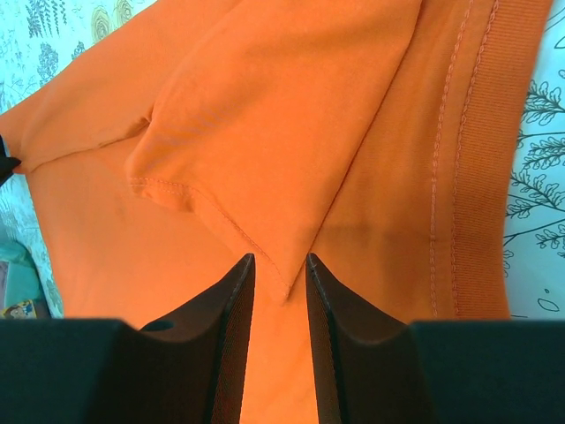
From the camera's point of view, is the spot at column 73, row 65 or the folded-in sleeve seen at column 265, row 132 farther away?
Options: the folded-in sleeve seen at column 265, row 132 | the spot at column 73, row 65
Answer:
the spot at column 73, row 65
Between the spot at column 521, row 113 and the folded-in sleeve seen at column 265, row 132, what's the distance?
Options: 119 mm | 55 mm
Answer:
119 mm
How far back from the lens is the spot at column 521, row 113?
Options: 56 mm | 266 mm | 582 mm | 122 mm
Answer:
122 mm
